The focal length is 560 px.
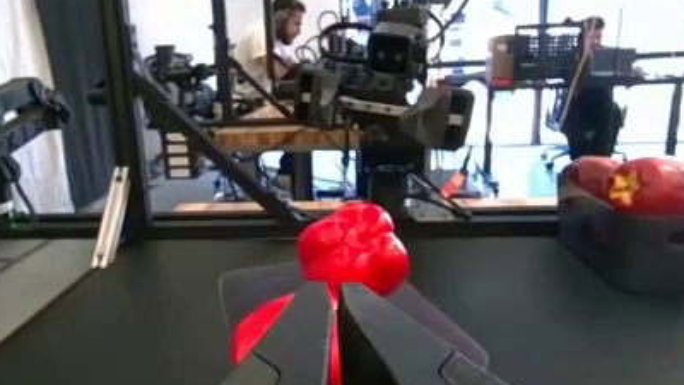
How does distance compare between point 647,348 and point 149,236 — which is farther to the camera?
point 149,236

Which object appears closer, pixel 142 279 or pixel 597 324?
pixel 597 324

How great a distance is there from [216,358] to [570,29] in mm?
3853

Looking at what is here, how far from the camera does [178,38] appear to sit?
3.586 metres

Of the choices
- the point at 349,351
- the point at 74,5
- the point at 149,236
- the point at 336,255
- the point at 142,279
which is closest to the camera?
the point at 349,351

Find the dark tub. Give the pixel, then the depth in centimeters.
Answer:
(652, 247), 57.4 centimeters

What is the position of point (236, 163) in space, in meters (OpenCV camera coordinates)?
(-0.157, -0.043, 0.820)

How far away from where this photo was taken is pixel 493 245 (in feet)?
2.408

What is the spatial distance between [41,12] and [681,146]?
4255mm

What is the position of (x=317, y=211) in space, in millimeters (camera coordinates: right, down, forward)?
(-40, 30, 864)

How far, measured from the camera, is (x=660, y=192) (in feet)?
1.921

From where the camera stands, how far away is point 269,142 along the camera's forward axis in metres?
2.308

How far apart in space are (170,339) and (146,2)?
3531 millimetres

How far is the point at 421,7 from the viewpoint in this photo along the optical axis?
0.631 metres

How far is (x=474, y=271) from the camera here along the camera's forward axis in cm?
65.2

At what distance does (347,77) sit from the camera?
0.608 meters

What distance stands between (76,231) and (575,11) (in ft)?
13.276

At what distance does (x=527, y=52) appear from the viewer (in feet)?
12.386
